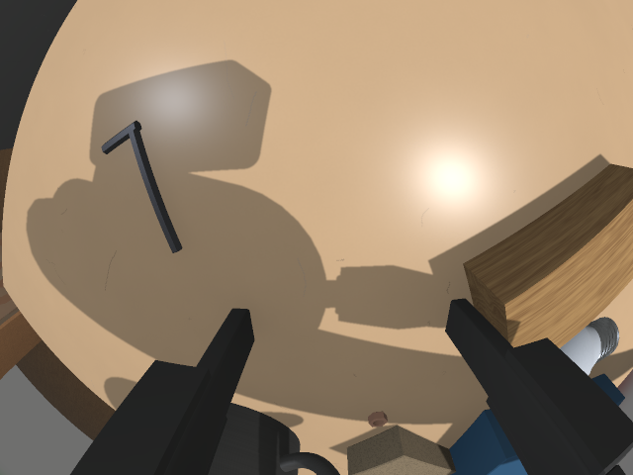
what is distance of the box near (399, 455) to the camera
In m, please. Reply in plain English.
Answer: I'd say 0.109m.
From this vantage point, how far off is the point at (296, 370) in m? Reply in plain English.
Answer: The depth is 0.113m.
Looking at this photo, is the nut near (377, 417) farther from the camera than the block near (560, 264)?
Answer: yep
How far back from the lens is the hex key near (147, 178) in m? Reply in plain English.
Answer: Approximately 0.082m.
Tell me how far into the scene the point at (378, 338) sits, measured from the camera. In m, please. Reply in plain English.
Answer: I'd estimate 0.106m.
